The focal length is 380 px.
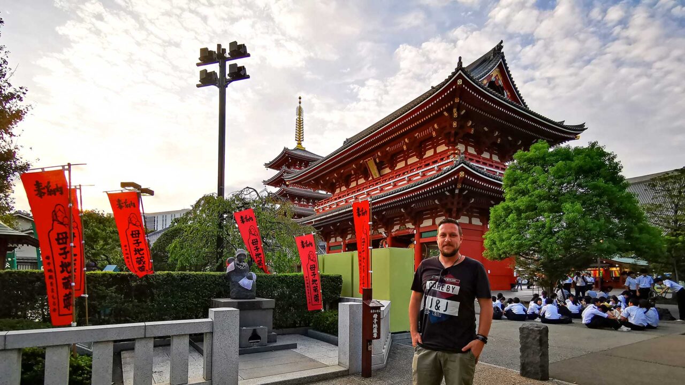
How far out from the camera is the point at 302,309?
956cm

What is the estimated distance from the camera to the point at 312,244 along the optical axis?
9391mm

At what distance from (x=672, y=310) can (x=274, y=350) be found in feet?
46.6

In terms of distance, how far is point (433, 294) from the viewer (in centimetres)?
307

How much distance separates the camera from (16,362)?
3.46 metres

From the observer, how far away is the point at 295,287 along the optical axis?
375 inches

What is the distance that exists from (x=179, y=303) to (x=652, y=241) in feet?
45.7

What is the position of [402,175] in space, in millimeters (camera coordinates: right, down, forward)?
(3166, -886, 19781)

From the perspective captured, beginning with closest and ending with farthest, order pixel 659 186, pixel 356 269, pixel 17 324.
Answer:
pixel 17 324
pixel 356 269
pixel 659 186

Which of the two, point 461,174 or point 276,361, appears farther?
point 461,174

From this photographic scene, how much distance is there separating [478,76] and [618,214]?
9.10 metres

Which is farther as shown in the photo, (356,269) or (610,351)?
(356,269)

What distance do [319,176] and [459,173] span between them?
14.3 meters

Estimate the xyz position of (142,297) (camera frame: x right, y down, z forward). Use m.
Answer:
(-4.17, 2.19, 7.83)

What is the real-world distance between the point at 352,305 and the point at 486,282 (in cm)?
336

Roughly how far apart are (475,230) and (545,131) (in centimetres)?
642

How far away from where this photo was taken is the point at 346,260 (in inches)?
429

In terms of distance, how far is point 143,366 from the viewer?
13.5 feet

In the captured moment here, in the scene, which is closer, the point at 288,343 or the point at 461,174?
the point at 288,343

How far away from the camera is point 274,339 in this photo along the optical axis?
7.73 metres

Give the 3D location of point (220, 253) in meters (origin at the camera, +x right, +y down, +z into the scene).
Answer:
(-3.34, 1.68, 10.33)

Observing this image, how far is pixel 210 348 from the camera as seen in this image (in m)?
4.66

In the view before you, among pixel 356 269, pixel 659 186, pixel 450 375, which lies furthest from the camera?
pixel 659 186
